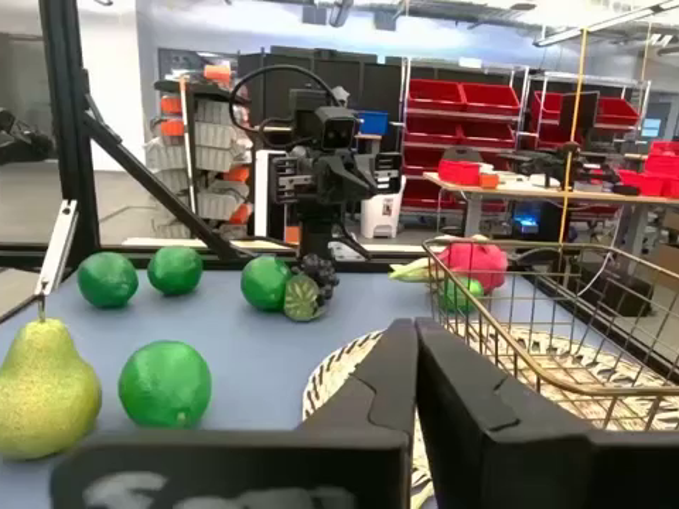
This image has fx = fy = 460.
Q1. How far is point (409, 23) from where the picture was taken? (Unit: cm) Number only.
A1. 464.9

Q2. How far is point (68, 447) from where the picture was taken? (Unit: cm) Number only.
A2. 33.9

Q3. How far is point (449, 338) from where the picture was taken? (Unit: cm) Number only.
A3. 9.0

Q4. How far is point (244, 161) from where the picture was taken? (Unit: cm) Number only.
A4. 277.0

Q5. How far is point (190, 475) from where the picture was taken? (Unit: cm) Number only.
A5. 3.6

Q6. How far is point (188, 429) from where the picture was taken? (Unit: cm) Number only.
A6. 35.9

